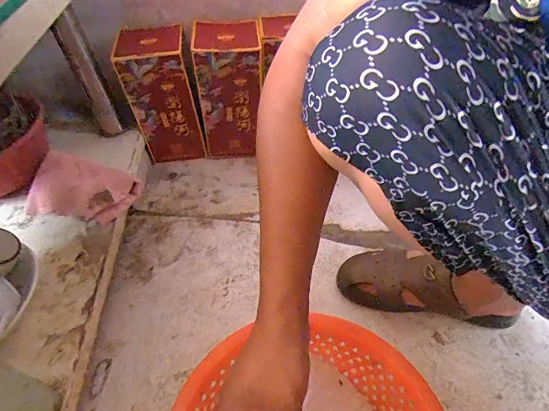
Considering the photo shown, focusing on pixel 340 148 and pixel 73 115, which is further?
pixel 73 115

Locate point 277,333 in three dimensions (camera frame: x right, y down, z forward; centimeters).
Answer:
(0.2, 10.7, 29.5)

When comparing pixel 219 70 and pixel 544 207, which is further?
pixel 219 70

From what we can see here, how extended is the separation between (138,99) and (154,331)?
18.74 inches

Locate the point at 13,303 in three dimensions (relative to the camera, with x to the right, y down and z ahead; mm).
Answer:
(-320, 120, 431)

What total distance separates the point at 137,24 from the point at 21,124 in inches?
13.26

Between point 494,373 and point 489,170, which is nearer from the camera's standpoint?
point 489,170

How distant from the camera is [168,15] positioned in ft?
2.594

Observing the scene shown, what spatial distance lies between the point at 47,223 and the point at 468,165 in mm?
699

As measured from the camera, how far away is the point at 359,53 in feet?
0.692

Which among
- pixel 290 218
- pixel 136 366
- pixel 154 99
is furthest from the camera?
pixel 154 99

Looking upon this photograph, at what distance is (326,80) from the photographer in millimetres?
233

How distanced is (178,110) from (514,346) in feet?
2.495

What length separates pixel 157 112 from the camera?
0.778 meters

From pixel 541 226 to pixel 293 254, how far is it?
0.186 meters

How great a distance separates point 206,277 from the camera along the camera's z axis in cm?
64.5

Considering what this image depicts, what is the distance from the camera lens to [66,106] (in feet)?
2.578

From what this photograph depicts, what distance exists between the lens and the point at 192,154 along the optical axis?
873mm

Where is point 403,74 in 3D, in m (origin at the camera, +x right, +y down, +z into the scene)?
(0.073, -0.074, 0.200)

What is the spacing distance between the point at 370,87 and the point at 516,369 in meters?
0.529

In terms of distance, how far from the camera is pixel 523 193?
226mm

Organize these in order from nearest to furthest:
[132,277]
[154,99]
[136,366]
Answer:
1. [136,366]
2. [132,277]
3. [154,99]

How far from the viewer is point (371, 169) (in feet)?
0.810
